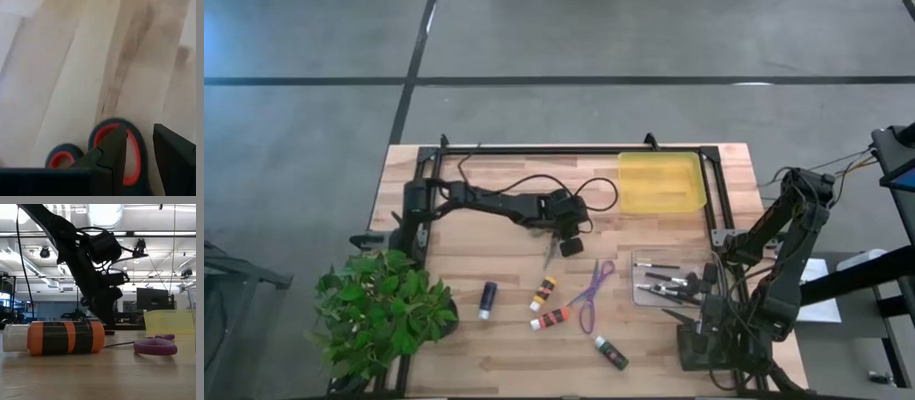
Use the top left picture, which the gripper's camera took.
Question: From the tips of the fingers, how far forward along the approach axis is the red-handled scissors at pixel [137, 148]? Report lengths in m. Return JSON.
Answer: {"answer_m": 0.008}

